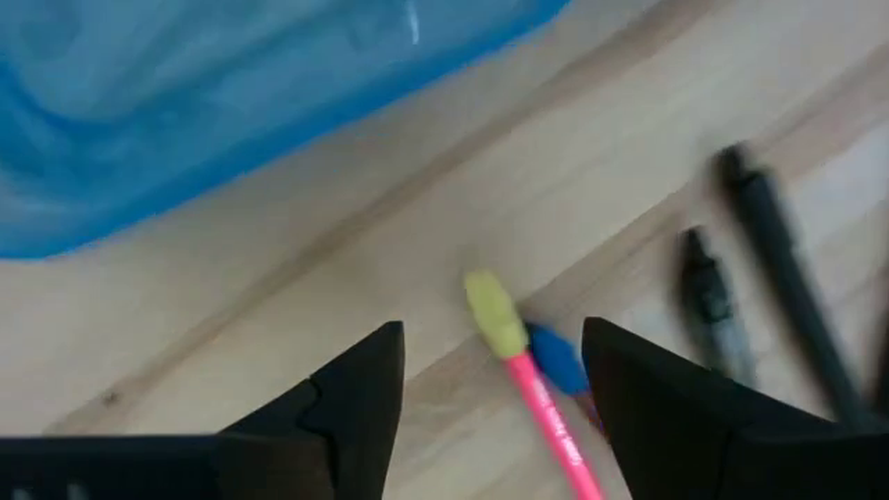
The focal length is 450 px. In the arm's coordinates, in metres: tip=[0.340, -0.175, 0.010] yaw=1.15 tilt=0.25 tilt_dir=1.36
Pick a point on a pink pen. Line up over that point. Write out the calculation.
Pink pen: pixel (525, 389)
Going straight down, the gripper lands at: (484, 326)
Error right in the image ≈ 0.011 m
Error up in the image ≈ -0.019 m
Image right, in the arm's axes = (cos(yaw), sin(yaw)) = (cos(1.15), sin(1.15)) = (0.408, 0.913)
Image up, in the arm's axes = (-sin(yaw), cos(yaw)) = (-0.913, 0.408)
Move = error right × image right + error up × image up = 0.011 × (0.408, 0.913) + (-0.019) × (-0.913, 0.408) = (0.022, 0.002) m
Target = tip + move = (0.340, -0.175) + (0.022, 0.002) = (0.362, -0.173) m
Length of the move = √(0.022² + 0.002²) = 0.022 m
Lined up before moving (within 0.02 m)? 0.022 ≥ 0.02, so no
